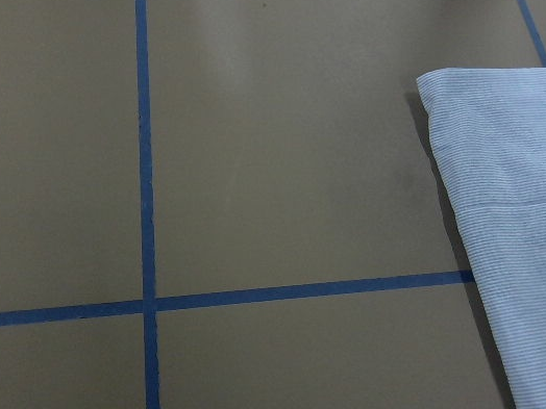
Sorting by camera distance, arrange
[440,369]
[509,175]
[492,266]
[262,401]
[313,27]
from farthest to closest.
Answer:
[313,27] → [509,175] → [492,266] → [440,369] → [262,401]

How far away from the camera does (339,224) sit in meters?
0.398

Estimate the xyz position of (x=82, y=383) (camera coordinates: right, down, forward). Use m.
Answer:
(-0.132, 0.125, 0.331)

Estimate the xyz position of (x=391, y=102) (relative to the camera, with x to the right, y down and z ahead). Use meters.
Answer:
(0.108, -0.093, 0.448)

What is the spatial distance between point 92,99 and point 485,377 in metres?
0.386

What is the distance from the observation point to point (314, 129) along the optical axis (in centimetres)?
42.8

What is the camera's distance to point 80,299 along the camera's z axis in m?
0.351

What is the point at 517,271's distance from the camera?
396mm

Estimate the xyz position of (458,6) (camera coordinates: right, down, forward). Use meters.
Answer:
(0.189, -0.202, 0.502)

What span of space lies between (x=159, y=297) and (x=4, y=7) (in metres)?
0.307

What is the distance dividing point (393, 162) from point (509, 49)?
0.185m

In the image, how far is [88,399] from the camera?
328 millimetres

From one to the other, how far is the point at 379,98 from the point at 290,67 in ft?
0.286

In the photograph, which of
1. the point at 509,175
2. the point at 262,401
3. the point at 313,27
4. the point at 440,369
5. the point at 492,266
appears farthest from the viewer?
the point at 313,27

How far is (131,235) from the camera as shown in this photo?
1.224 ft

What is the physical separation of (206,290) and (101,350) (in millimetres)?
85

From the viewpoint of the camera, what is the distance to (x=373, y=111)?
0.442 metres

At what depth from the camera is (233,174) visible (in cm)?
40.3

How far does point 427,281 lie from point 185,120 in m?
0.240

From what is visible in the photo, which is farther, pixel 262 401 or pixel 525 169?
pixel 525 169

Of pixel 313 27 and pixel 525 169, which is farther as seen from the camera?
pixel 313 27

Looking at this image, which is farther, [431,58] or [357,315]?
[431,58]

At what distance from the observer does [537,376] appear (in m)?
0.366
